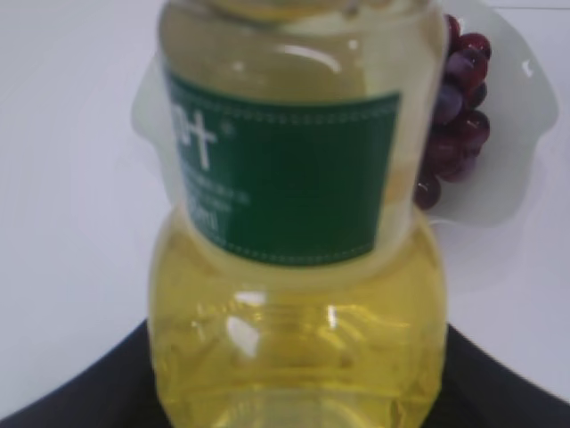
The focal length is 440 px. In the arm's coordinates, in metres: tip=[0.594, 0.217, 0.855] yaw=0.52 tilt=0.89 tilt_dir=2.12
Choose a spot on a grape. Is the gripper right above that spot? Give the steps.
Grape: at (476, 40)
Where the gripper would land: (298, 376)
Offset right in the picture ~ 0.087 m
Offset up in the picture ~ 0.140 m
Picture right, in the arm's axes = (cos(yaw), sin(yaw)) = (cos(0.52), sin(0.52)) = (0.868, 0.497)
Picture up, in the arm's axes = (-sin(yaw), cos(yaw)) = (-0.497, 0.868)
Move = offset right * picture right + offset up * picture up = 0.087 * (0.868, 0.497) + 0.140 * (-0.497, 0.868) = (0.006, 0.165) m
Target = tip + move = (0.594, 0.217) + (0.006, 0.165) = (0.600, 0.382) m
Length of the move = sqrt(0.006**2 + 0.165**2) = 0.165 m
Lined up (within 0.02 m)? 0.165 >= 0.02, so no
